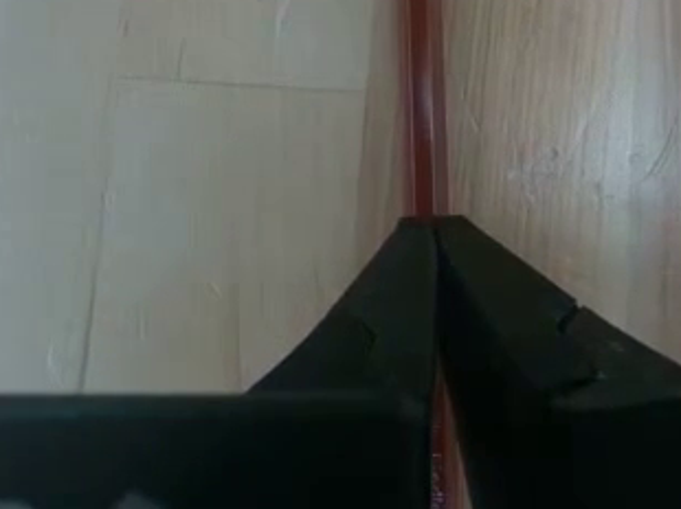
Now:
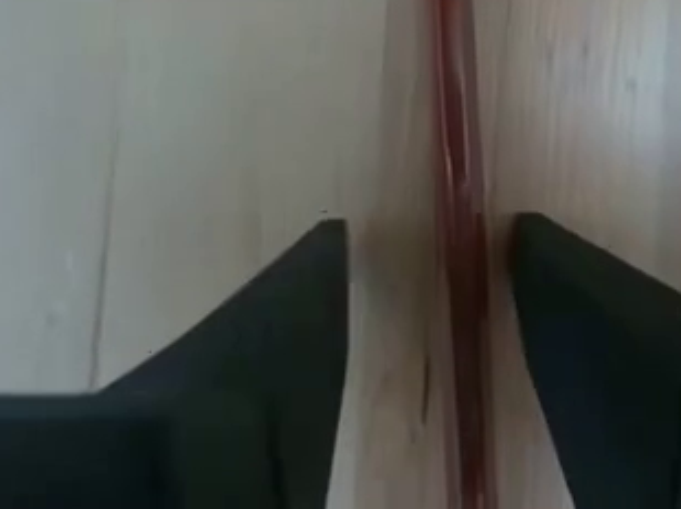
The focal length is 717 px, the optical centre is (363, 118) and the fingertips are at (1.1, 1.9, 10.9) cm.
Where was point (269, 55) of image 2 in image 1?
[248, 156]
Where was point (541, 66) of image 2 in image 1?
[513, 169]
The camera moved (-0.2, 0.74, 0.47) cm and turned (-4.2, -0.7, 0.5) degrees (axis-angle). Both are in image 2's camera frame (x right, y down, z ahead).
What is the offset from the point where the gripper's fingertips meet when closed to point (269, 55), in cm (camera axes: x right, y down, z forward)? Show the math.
In image 1: (248, 156)
Lens distortion: small
Without the rotation = (248, 156) rotated by (4.2, 0.7, -0.5) degrees = (257, 104)
Disparity in y = 104 - 55 = 49 px
Pixels from centre = 104 - 118 = -14 px
Depth = (focal length · move down - pixels from centre · move ahead) / disparity = (717 · 0.74 - (-14) · 0.47) / 49 = (530.58 - (-6.58)) / 49 = 537.16 / 49 = 11.0 cm
Right of the camera = (x - centre x) · depth / focal length = (269 - 363) · 11.0 / 717 = -1.4 cm
Down from the camera = (y - centre y) · depth / focal length = (55 - 118) · 11.0 / 717 = -1.0 cm
From the fingertips = (right, down, depth) - fingertips = (-1.4, -1.0, 11.0) - (1.1, 1.9, 10.9) = (-2.5, -2.9, 0.1) cm
Between the fingers? no
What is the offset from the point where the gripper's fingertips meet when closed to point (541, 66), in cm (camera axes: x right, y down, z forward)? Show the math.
In image 1: (513, 169)
Lens distortion: small
Without the rotation = (513, 169) rotated by (4.2, 0.7, -0.5) degrees = (522, 115)
Disparity in y = 115 - 66 = 49 px
Pixels from centre = 115 - 118 = -3 px
Depth = (focal length · move down - pixels from centre · move ahead) / disparity = (717 · 0.74 - (-3) · 0.47) / 49 = (530.58 - (-1.41)) / 49 = 531.99 / 49 = 10.9 cm
Right of the camera = (x - centre x) · depth / focal length = (541 - 363) · 10.9 / 717 = 2.7 cm
Down from the camera = (y - centre y) · depth / focal length = (66 - 118) · 10.9 / 717 = -0.8 cm
From the fingertips = (right, down, depth) - fingertips = (2.7, -0.8, 10.9) - (1.1, 1.9, 10.9) = (1.6, -2.7, 0.0) cm
Between the fingers? no
